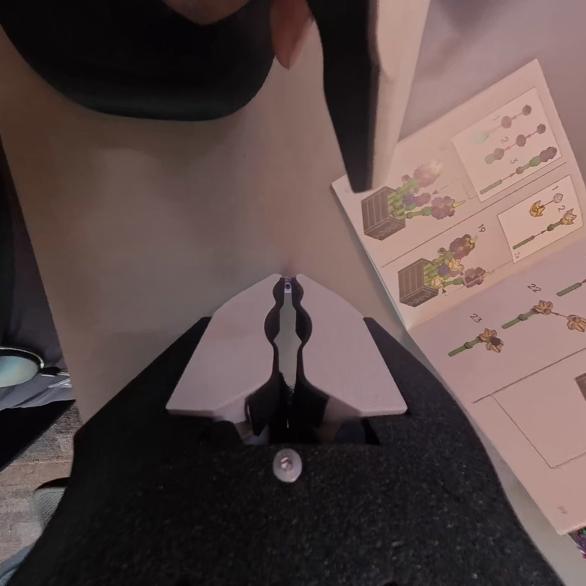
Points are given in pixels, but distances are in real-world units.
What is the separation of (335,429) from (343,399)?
0.42 inches

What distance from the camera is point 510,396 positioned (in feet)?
0.408

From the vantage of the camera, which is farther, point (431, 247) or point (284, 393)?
point (284, 393)

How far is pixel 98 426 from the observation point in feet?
0.195

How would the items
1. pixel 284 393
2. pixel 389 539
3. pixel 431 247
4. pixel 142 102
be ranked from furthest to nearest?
1. pixel 284 393
2. pixel 431 247
3. pixel 142 102
4. pixel 389 539

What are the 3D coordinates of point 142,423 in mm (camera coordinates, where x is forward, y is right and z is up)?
(61, -37, -32)

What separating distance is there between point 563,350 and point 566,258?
0.190ft

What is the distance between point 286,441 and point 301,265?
0.390 feet

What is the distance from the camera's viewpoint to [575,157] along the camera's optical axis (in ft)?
0.458

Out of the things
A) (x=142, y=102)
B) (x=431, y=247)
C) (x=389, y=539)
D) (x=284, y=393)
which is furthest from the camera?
(x=284, y=393)

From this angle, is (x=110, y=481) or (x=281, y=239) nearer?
(x=110, y=481)

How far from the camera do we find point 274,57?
0.410ft

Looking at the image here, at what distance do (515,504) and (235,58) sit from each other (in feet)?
1.148

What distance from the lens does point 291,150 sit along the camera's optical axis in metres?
0.135

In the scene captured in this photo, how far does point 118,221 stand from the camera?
5.56 inches

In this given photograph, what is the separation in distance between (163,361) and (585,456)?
176mm

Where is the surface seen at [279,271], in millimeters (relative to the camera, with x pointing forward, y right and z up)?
(150, -8, 13)

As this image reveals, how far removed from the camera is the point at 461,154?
13.7 cm

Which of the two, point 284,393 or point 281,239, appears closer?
point 281,239

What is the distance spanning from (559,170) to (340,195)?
122 millimetres

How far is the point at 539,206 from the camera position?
0.466 feet

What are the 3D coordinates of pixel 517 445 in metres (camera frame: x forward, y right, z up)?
(0.116, 0.104, -0.071)

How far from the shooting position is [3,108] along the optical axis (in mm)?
126
